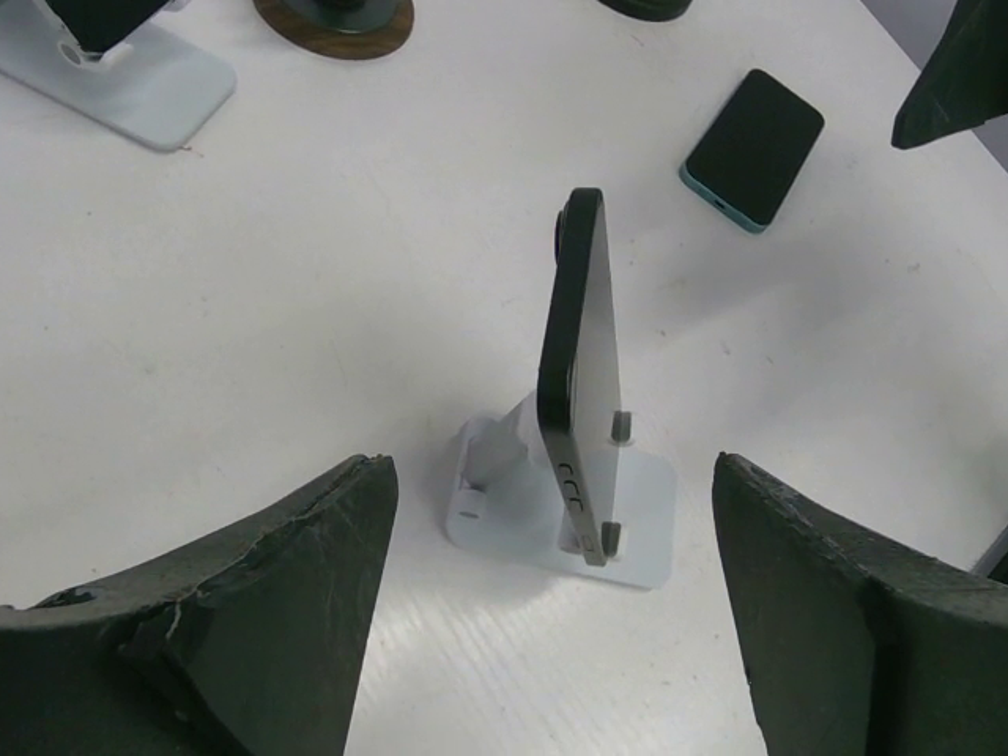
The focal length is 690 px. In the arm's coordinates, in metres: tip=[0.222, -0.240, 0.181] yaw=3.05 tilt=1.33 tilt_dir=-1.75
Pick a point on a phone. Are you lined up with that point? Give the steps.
Phone: at (747, 158)
Spot straight below the gripper: (421, 579)
Error right in the picture ≈ 0.192 m
Error up in the picture ≈ 0.285 m
Picture right, in the arm's axes = (cos(yaw), sin(yaw)) = (cos(3.05), sin(3.05)) = (-0.996, 0.091)
Picture up, in the arm's axes = (-sin(yaw), cos(yaw)) = (-0.091, -0.996)
Move = error right × picture right + error up × picture up = 0.192 × (-0.996, 0.091) + 0.285 × (-0.091, -0.996) = (-0.217, -0.266) m
Goal = tip + move = (0.222, -0.240) + (-0.217, -0.266) = (0.005, -0.506) m
Length of the move = √((-0.217)² + (-0.266)²) = 0.343 m
Lined up (within 0.02 m)? 0.343 ≥ 0.02, so no
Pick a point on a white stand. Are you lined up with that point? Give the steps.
White stand: at (509, 526)
Spot straight below the gripper: (421, 579)
Error right in the picture ≈ 0.037 m
Error up in the picture ≈ 0.024 m
Picture right, in the arm's axes = (cos(yaw), sin(yaw)) = (cos(3.05), sin(3.05)) = (-0.996, 0.091)
Picture up, in the arm's axes = (-sin(yaw), cos(yaw)) = (-0.091, -0.996)
Move = error right × picture right + error up × picture up = 0.037 × (-0.996, 0.091) + 0.024 × (-0.091, -0.996) = (-0.039, -0.021) m
Goal = tip + move = (0.222, -0.240) + (-0.039, -0.021) = (0.183, -0.261) m
Length of the move = √((-0.039)² + (-0.021)²) = 0.044 m
Lined up (within 0.02 m)? 0.044 ≥ 0.02, so no
